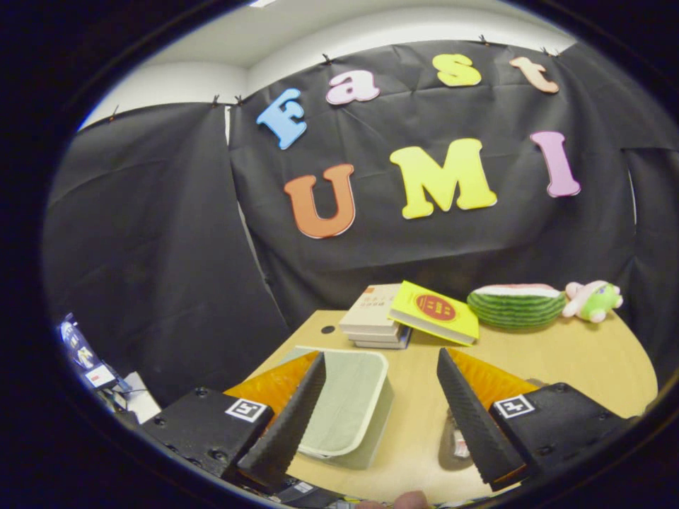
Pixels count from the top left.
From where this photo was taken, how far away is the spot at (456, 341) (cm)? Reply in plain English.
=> The camera is 50.8 cm from the spot at (456, 341).
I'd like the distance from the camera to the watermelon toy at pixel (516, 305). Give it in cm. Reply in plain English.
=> The watermelon toy at pixel (516, 305) sits about 44.6 cm away.
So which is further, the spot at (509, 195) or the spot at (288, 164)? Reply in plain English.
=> That's the spot at (288, 164).
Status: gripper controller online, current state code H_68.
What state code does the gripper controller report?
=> The gripper controller reports state code H_68.
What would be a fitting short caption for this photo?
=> Gripper over a table below colourful "Fast UMI" letters
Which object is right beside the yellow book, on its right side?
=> The watermelon-like toy
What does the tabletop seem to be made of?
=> The tabletop seems to be made of light-coloured wood or a wood-look laminate.
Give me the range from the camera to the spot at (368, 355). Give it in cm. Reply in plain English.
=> Around 38.5 cm.
